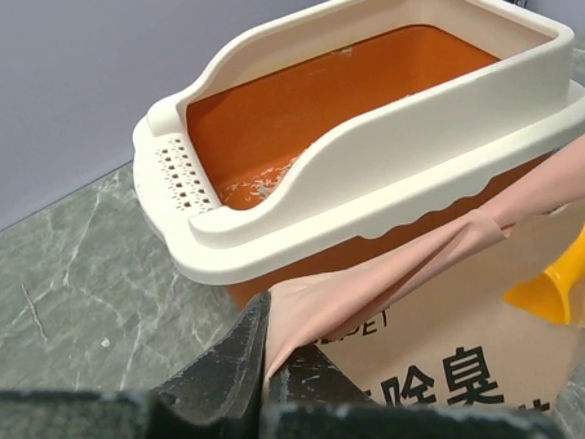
Query: Nearer to camera: the point at (444, 136), or the point at (545, 242)? Answer in a sentence.
Result: The closer one is the point at (545, 242).
Query: Depth of the point at (563, 329) from the viewer? Answer in a sentence.
Result: That's 18.0 cm.
Query: If I'm looking through this camera, how far away is the point at (332, 318)? Tell me briefly.
Result: Looks like 11.6 cm.
Query: From the camera, how far is the point at (448, 295)? Tell me briefly.
Result: About 15.7 cm.
